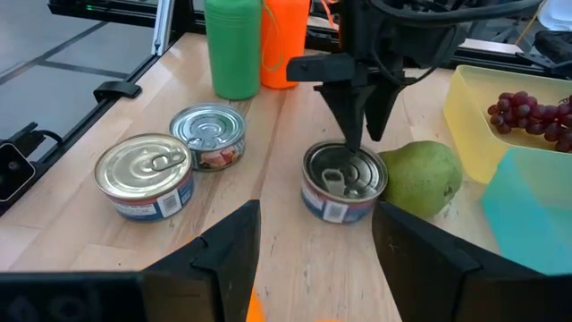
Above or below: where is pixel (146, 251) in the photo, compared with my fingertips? In the photo, pixel (146, 251) is below the fingertips.
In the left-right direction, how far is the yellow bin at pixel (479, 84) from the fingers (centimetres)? Maybe 27.4 centimetres right.
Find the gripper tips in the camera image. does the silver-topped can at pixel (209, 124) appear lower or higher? The silver-topped can at pixel (209, 124) is higher in the camera image.
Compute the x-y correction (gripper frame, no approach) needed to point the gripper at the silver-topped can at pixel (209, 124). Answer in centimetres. It's 10.1 centimetres left and 2.1 centimetres down in the gripper's frame.
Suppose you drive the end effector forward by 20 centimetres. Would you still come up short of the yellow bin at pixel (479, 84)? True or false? True
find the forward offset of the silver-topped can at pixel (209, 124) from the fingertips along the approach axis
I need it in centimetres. Estimated 23.1 centimetres.
